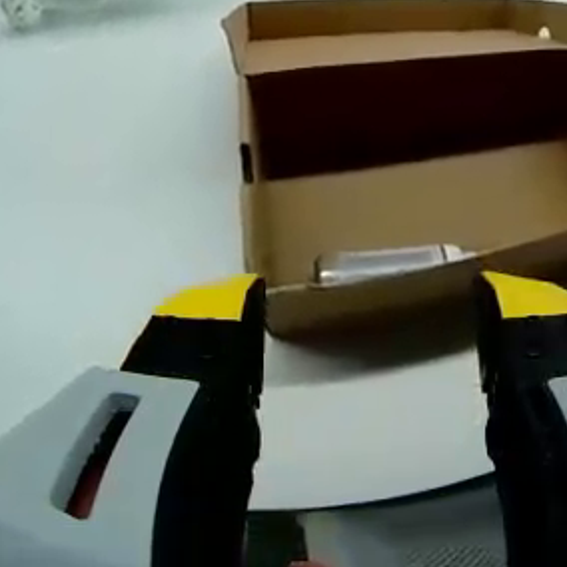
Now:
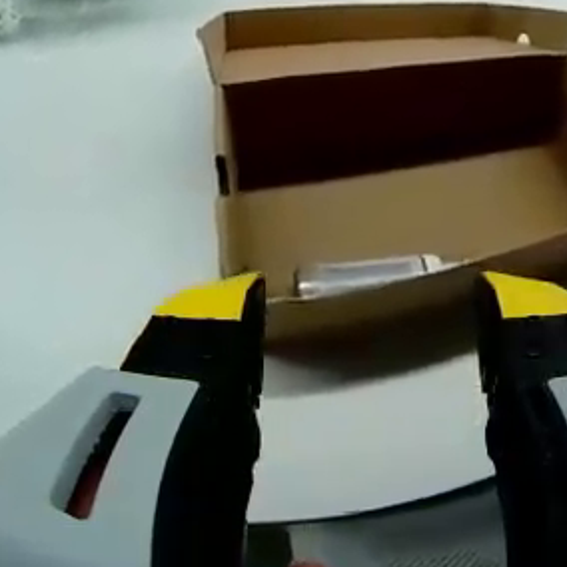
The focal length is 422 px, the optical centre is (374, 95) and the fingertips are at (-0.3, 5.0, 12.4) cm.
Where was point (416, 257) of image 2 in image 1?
[436, 246]
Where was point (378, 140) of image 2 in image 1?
[401, 131]
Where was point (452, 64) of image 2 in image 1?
[473, 57]
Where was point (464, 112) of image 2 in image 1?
[485, 105]
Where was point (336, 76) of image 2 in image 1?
[359, 68]
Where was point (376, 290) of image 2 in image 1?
[395, 279]
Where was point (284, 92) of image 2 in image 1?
[308, 83]
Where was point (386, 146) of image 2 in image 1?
[408, 137]
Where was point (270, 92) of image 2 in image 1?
[294, 83]
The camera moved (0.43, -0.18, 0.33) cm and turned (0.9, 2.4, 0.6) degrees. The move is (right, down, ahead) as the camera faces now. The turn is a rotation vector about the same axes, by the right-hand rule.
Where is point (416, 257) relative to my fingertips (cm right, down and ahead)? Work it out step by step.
In image 1: (436, 246)
Lens distortion: small
With the camera's turn undone = (436, 246) rotated by (-0.9, -2.4, -0.6) degrees = (420, 252)
Shift in y = 252 - 257 = -5 px, too small to triangulate
Depth by eye ≈ 25.6 cm
Right of the camera ≈ 2.7 cm
Down from the camera ≈ 10.4 cm
From the fingertips = (right, down, depth) - fingertips = (2.7, 10.4, 25.6) - (-0.3, 5.0, 12.4) = (3.0, 5.4, 13.2) cm
Is that point where the fingertips would close? no
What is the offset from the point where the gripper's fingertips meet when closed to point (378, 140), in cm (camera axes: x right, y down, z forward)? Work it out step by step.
In image 1: (401, 131)
Lens distortion: small
With the camera's turn undone = (401, 131) rotated by (-0.9, -2.4, -0.6) degrees = (384, 137)
Shift in x = 384 - 378 = 6 px, too small to triangulate
Depth by eye ≈ 34.0 cm
Right of the camera = (x - centre x) * depth / focal length = (378 - 374) * 34.0 / 422 = 0.3 cm
Down from the camera = (y - centre y) * depth / focal length = (140 - 95) * 34.0 / 422 = 3.6 cm
From the fingertips = (right, down, depth) - fingertips = (0.3, 3.6, 34.0) - (-0.3, 5.0, 12.4) = (0.6, -1.4, 21.6) cm
Is that point where the fingertips would close? no
